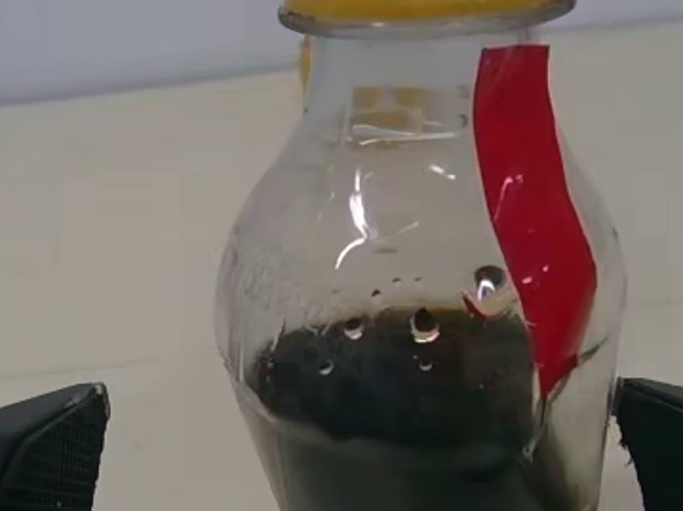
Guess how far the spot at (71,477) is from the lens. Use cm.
Around 8.4 cm.

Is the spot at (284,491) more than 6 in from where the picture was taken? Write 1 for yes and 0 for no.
0

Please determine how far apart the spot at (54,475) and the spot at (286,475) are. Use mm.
Around 34 mm.

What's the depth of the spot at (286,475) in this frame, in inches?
Around 4.0 in.

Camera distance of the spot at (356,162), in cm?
Around 9.6 cm.

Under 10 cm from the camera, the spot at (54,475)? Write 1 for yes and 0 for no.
1

